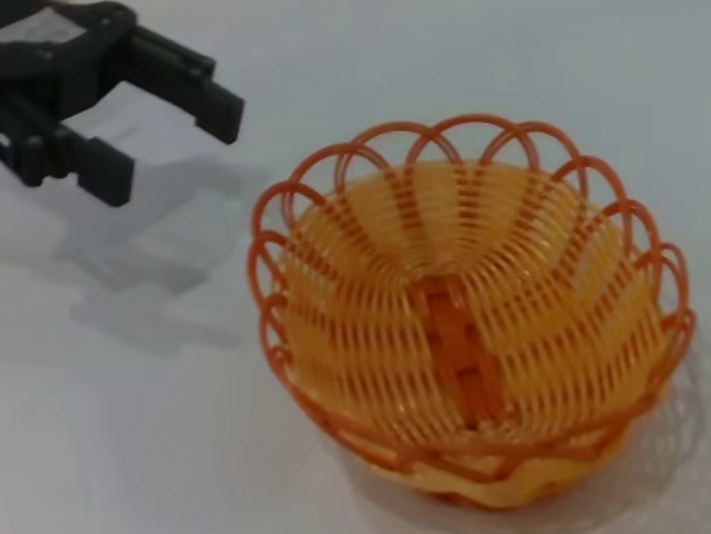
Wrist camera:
Query: What is the distance between the camera and the point at (508, 248) (cm)? Just the number.
Result: 35.6
Query: Depth of the point at (582, 302) from the viewer (cm)? Just the number.
Result: 31.6
Query: I need to know which of the point at (49, 269) and the point at (446, 364) is farther from the camera.
Result: point at (49, 269)
Query: Is the point at (603, 30) further away from the camera than the point at (71, 289)?
Result: Yes
Query: Work out how far the point at (421, 184) is from the camera's viewpoint. Answer in cm. Just the number.
Result: 37.8
Query: What's the as-the-crow-flies distance from the point at (582, 302) to the point at (71, 289) (cm)? Just the number.
Result: 20.4
Query: How far is the point at (49, 269) to the point at (603, 30) (cm)? Just the number.
Result: 32.3
